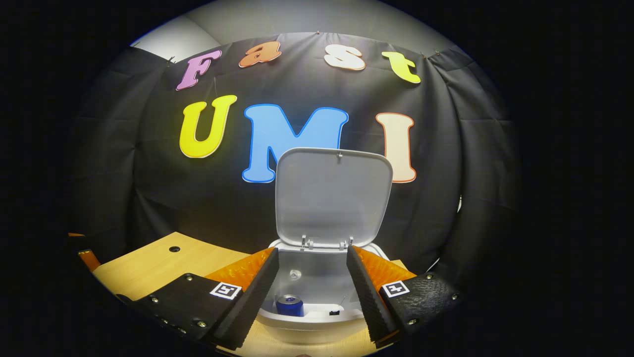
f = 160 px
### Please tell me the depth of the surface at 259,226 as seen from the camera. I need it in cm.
approx. 53.3 cm

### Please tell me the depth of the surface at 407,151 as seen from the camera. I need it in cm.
approx. 50.8 cm

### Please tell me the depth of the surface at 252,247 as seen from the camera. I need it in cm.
approx. 54.6 cm

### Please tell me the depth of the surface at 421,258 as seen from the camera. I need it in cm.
approx. 55.1 cm

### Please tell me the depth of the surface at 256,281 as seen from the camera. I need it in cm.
approx. 7.9 cm

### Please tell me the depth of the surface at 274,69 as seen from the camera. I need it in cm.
approx. 47.3 cm

